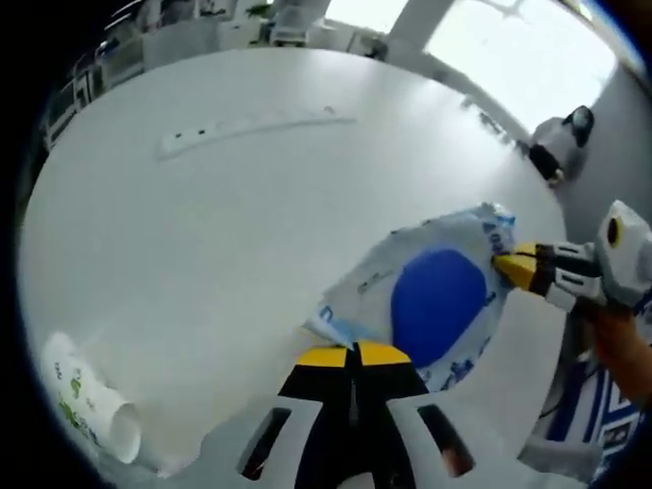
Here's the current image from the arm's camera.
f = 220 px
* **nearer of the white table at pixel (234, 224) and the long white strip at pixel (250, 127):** The white table
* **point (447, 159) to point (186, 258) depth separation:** 0.213 m
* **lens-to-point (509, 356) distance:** 0.192 m
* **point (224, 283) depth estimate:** 0.138 m
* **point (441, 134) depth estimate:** 0.407 m
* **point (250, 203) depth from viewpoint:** 0.175 m
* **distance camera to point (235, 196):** 0.173 m
